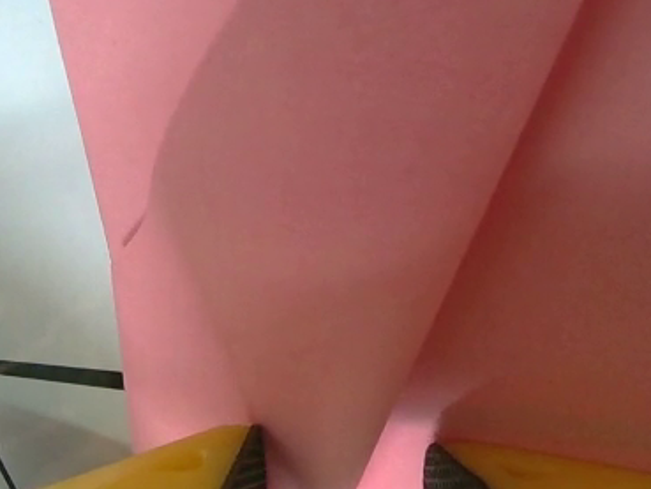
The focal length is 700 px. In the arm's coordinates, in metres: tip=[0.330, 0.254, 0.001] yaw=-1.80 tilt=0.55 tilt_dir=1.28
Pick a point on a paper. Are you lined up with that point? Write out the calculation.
Paper: pixel (491, 122)
Spot straight below the gripper: (364, 457)
Gap right in the picture ≈ 0.016 m
Gap up in the picture ≈ 0.050 m
Picture right, in the arm's axes = (cos(yaw), sin(yaw)) = (cos(-1.80), sin(-1.80)) = (-0.227, -0.974)
Picture up, in the arm's axes = (-sin(yaw), cos(yaw)) = (0.974, -0.227)
Move = gap right · picture right + gap up · picture up = 0.016 · (-0.227, -0.974) + 0.050 · (0.974, -0.227) = (0.045, -0.027) m
New position = tip + move = (0.330, 0.254) + (0.045, -0.027) = (0.375, 0.227) m
Distance to move = √(0.045² + (-0.027)²) = 0.052 m
Lined up (within 0.02 m)? 0.052 ≥ 0.02, so no
